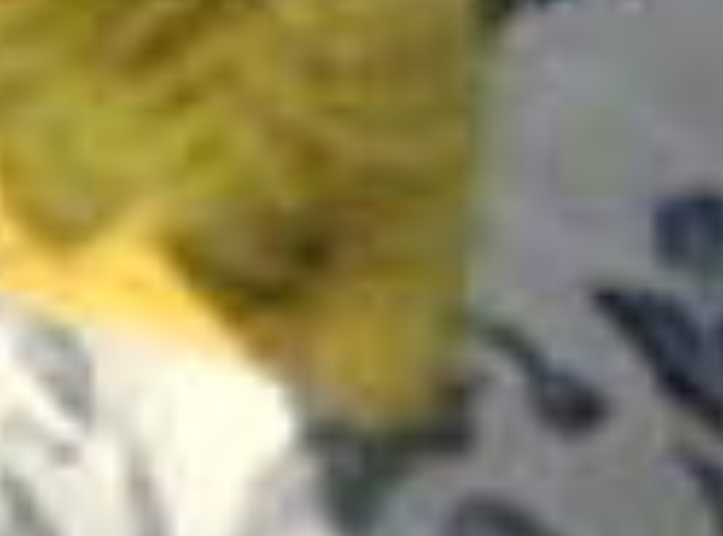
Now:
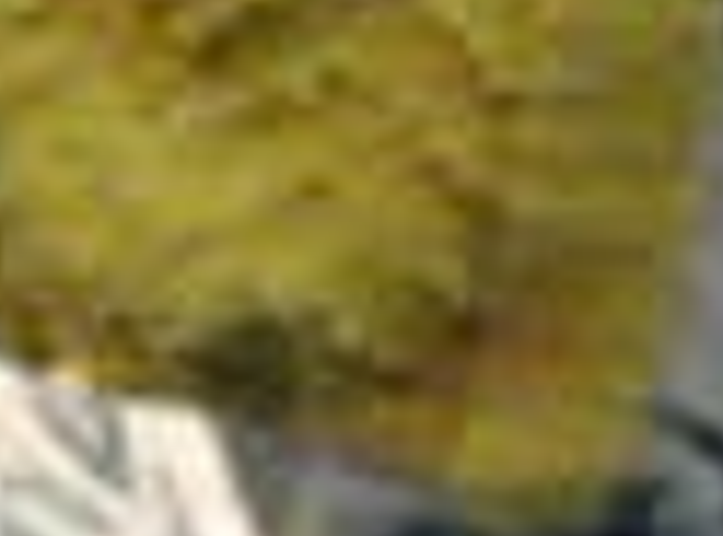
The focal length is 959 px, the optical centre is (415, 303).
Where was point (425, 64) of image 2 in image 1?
[276, 49]
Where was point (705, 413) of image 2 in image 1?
[497, 315]
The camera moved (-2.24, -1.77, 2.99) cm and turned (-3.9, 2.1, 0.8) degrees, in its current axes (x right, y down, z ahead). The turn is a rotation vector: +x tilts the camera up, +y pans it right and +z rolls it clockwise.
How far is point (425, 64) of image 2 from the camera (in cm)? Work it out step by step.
Same point in image 1: (276, 49)
Lens distortion: small
Corrected for the turn = (276, 49) rotated by (3.9, -2.1, -0.8) degrees = (233, -22)
Shift in x = 233 − 425 = -192 px
Pixels from centre = 233 − 415 = -182 px
Depth = (focal length × move right − pixels from centre × move ahead) ÷ shift = (959 × (-2.24) − (-182) × 2.99) ÷ (-192) = (-2148.16 − (-544.18)) ÷ (-192) = -1603.98 ÷ (-192) = 8.4 cm
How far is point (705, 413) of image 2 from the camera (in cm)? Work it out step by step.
Same point in image 1: (497, 315)
Lens distortion: too large to triangulate
Estimated depth ≈ 9.1 cm
